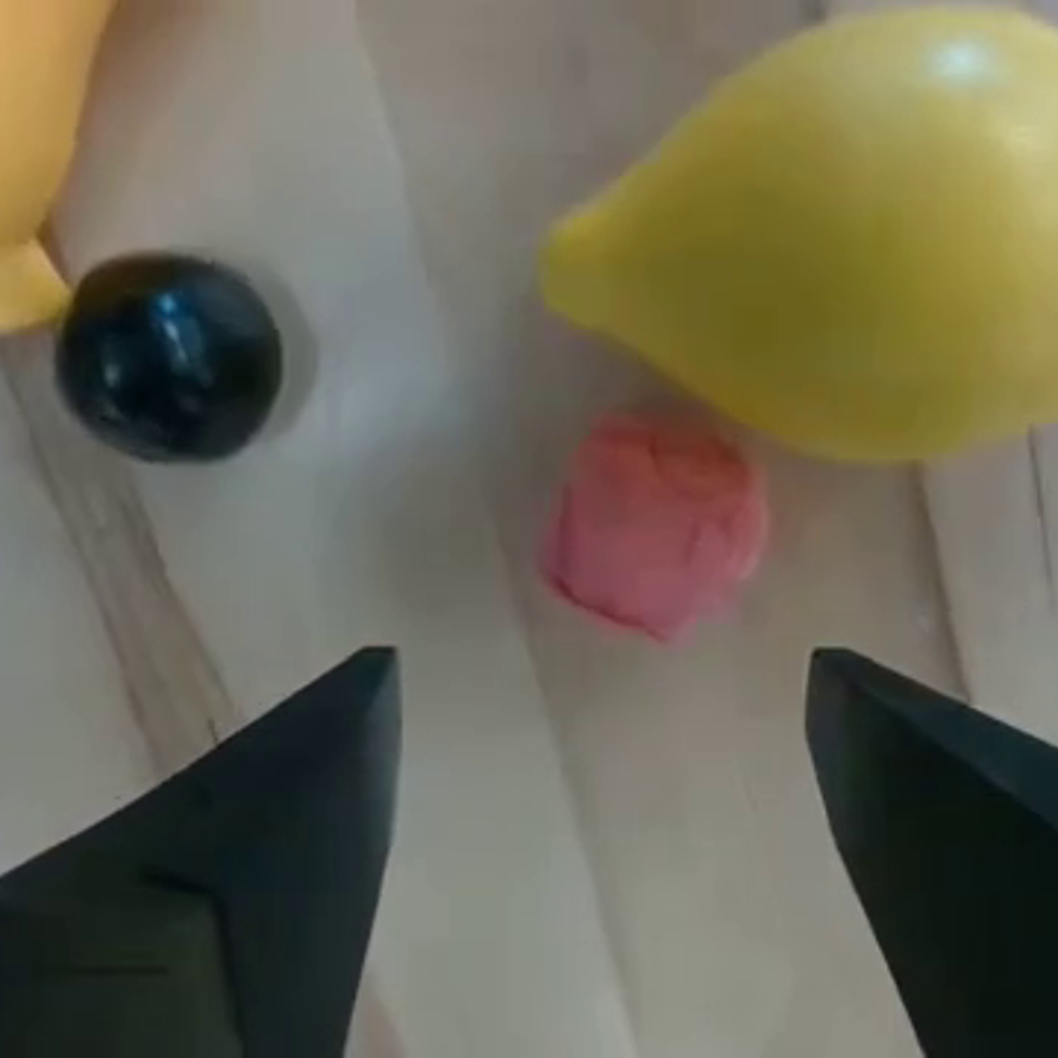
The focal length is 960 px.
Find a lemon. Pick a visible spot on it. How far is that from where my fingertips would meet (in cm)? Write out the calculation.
Where the fingertips would meet: pixel (633, 688), depth ≈ 10.9 cm
Lemon: pixel (886, 254), depth ≈ 8.3 cm
Forward = object depth − fingertip depth = 8.3 − 10.9 = -2.6 cm
Right of the fingertips ≈ 2.0 cm
Down from the fingertips ≈ -4.2 cm
Straight-line distance = √(forward² + right² + down²) = √((-2.6)² + 2.0² + (-4.2)²) = 5.3 cm
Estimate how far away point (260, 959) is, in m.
0.063
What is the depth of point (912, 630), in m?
0.125
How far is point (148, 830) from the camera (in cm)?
6.5
